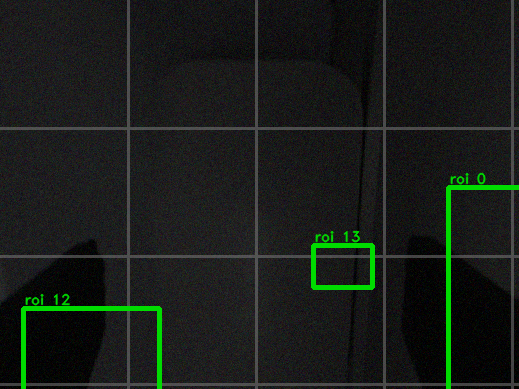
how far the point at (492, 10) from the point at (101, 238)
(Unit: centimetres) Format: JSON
{"value_cm": 15.5}
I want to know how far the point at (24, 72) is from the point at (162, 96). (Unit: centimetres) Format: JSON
{"value_cm": 5.5}
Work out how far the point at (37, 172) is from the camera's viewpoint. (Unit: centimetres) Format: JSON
{"value_cm": 18.5}
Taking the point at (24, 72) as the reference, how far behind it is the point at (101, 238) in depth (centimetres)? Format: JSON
{"value_cm": 2.6}
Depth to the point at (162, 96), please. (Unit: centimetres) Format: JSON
{"value_cm": 14.9}
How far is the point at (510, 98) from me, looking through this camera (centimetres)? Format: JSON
{"value_cm": 17.0}
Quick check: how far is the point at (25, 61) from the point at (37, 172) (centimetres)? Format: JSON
{"value_cm": 4.0}
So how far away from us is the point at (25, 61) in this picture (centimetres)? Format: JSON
{"value_cm": 16.8}
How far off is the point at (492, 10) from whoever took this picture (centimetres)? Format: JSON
{"value_cm": 15.8}
